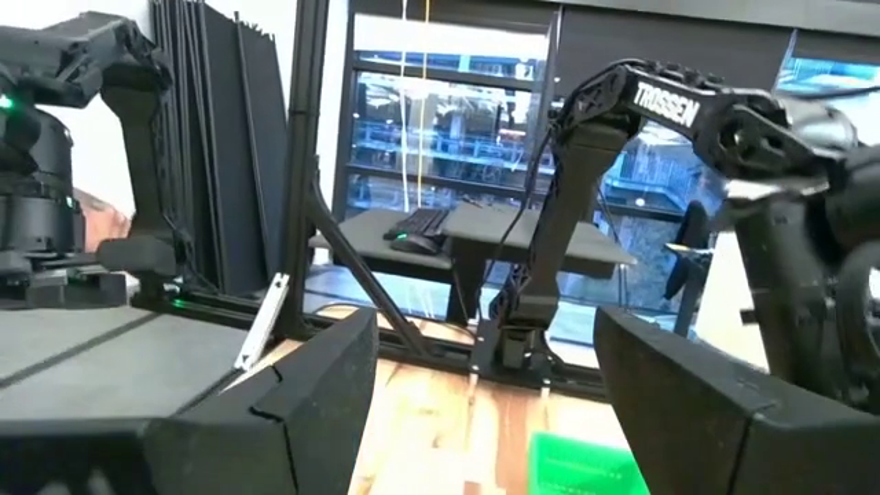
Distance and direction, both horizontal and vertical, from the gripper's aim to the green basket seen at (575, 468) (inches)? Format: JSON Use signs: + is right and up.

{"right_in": 4.5, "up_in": -12.1}

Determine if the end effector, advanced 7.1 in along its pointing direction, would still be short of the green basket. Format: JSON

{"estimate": true}

